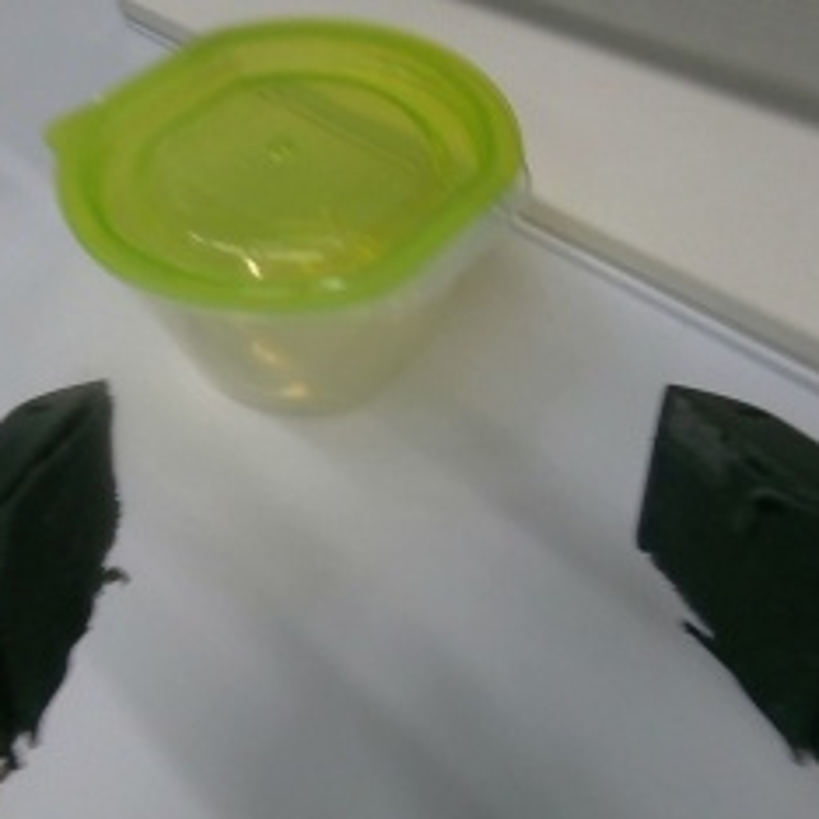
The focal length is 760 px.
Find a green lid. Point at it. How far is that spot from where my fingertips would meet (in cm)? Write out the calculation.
Where the fingertips would meet: at (363, 442), depth ≈ 11.2 cm
Green lid: at (292, 162), depth ≈ 18.4 cm
Ahead = object depth − fingertip depth = 18.4 − 11.2 = 7.2 cm
Right of the fingertips ≈ -1.1 cm
Down from the fingertips ≈ -6.4 cm
Distance = √(ahead² + right² + down²) = √(7.2² + (-1.1)² + (-6.4)²) = 9.7 cm
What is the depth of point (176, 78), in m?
0.199
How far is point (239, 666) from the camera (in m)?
0.169
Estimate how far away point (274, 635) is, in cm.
17.2
